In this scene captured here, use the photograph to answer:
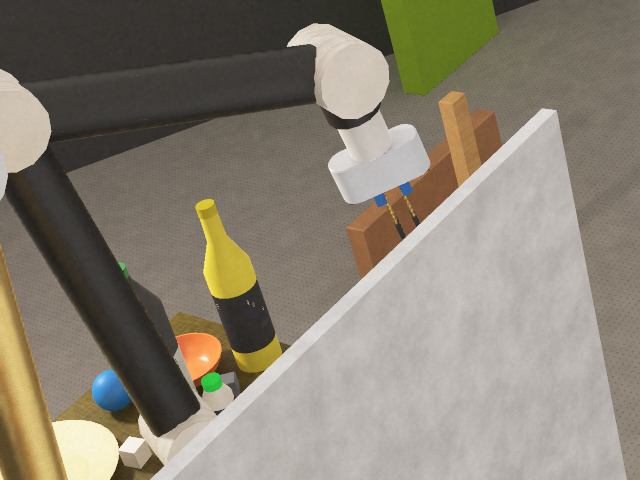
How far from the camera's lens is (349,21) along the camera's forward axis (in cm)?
469.8

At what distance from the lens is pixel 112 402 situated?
2171 millimetres

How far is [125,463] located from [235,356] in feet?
0.831

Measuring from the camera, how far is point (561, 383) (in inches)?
67.36

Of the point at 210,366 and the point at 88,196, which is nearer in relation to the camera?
the point at 210,366

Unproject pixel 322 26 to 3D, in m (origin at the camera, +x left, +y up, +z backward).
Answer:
(-0.003, 0.285, -1.816)

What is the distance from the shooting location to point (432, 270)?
57.43 inches

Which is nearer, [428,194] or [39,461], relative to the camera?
[39,461]

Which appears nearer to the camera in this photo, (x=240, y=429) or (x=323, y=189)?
(x=240, y=429)

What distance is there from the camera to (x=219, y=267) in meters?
2.099

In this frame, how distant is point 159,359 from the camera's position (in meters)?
1.827

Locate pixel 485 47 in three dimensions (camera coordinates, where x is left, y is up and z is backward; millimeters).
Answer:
(-564, 656, -4647)

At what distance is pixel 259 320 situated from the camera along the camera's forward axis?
2.156 meters

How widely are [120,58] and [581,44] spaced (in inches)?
60.08

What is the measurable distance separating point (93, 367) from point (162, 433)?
5.912 feet

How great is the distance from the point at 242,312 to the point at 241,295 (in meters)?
0.031

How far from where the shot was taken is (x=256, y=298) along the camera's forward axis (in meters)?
2.142
